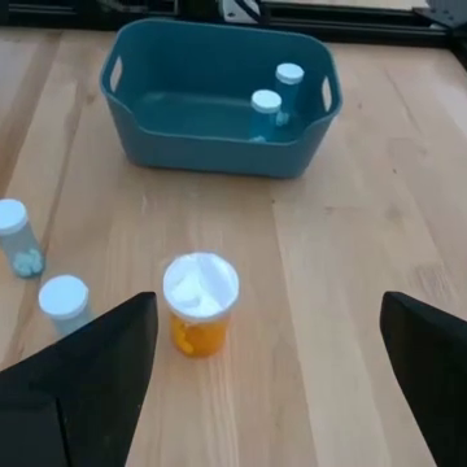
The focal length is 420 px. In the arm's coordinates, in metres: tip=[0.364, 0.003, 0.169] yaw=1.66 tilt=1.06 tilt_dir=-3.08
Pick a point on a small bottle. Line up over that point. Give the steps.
Small bottle: pixel (8, 226)
Where the gripper would land: (226, 461)
Error right in the picture ~ -0.145 m
Error up in the picture ~ 0.118 m
Picture right, in the arm's axes = (cos(yaw), sin(yaw)) = (cos(1.66), sin(1.66)) = (-0.089, 0.996)
Picture up, in the arm's axes = (-sin(yaw), cos(yaw)) = (-0.996, -0.089)
Move = error right * picture right + error up * picture up = -0.145 * (-0.089, 0.996) + 0.118 * (-0.996, -0.089) = (-0.105, -0.155) m
Goal = tip + move = (0.364, 0.003) + (-0.105, -0.155) = (0.259, -0.152) m
Distance to move = sqrt((-0.105)**2 + (-0.155)**2) = 0.187 m
Lined up to begin with (within 0.02 m)? 0.187 >= 0.02, so no
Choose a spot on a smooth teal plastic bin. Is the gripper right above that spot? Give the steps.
Smooth teal plastic bin: pixel (190, 69)
Where the gripper would land: (226, 461)
Error right in the picture ~ -0.045 m
Error up in the picture ~ 0.360 m
Picture right, in the arm's axes = (cos(yaw), sin(yaw)) = (cos(1.66), sin(1.66)) = (-0.089, 0.996)
Picture up, in the arm's axes = (-sin(yaw), cos(yaw)) = (-0.996, -0.089)
Move = error right * picture right + error up * picture up = -0.045 * (-0.089, 0.996) + 0.360 * (-0.996, -0.089) = (-0.355, -0.077) m
Goal = tip + move = (0.364, 0.003) + (-0.355, -0.077) = (0.009, -0.074) m
Distance to move = sqrt((-0.355)**2 + (-0.077)**2) = 0.363 m
Lined up (within 0.02 m)? 0.363 >= 0.02, so no
